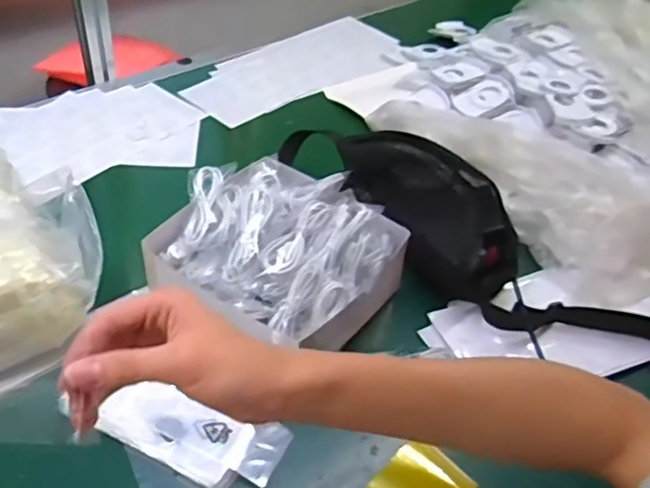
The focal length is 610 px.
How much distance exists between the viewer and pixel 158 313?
343mm

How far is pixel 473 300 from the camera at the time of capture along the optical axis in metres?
0.69

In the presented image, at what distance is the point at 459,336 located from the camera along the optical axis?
2.209 feet

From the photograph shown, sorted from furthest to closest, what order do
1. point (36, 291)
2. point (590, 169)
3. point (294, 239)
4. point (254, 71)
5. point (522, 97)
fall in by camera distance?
point (254, 71), point (522, 97), point (590, 169), point (294, 239), point (36, 291)

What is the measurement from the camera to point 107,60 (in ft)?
3.25

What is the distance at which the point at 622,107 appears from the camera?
922 mm

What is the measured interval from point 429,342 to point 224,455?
25.5 cm

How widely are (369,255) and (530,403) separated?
233mm

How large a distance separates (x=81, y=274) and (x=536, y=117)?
643mm

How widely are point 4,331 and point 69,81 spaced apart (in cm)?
108.7

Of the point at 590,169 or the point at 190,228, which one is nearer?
the point at 190,228

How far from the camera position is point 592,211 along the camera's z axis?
0.75m

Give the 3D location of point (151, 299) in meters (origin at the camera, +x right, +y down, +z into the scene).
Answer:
(-0.100, 0.032, 0.345)

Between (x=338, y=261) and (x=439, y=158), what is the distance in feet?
0.76

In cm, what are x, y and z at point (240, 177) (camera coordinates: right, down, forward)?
(-9.3, -7.2, 66.6)

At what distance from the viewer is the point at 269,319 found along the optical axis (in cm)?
57.7

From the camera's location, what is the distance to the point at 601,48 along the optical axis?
1.04 meters

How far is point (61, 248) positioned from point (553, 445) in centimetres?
45.9

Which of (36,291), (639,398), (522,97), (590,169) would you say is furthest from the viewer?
(522,97)

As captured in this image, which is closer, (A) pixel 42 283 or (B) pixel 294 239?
(A) pixel 42 283

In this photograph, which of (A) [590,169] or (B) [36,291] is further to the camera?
(A) [590,169]

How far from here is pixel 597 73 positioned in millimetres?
971

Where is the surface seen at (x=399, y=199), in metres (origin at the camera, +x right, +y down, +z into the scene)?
(0.089, -0.053, 0.760)
